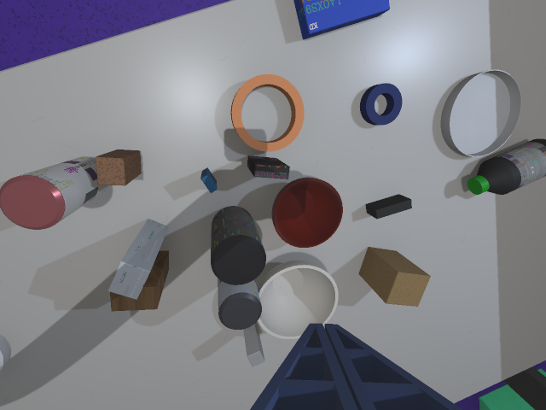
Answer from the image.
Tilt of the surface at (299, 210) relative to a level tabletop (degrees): 0°
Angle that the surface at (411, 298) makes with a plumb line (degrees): 90°
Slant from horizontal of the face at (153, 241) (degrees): 90°
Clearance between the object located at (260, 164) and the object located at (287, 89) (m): 0.010 m
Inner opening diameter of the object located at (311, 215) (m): 0.100 m
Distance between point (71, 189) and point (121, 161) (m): 0.056 m
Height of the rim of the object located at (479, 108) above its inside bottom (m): 0.017 m
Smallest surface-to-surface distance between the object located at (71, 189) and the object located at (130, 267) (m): 0.068 m
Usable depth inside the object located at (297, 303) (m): 0.060 m
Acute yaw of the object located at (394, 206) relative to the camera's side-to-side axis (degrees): 13°
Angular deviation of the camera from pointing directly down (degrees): 21°
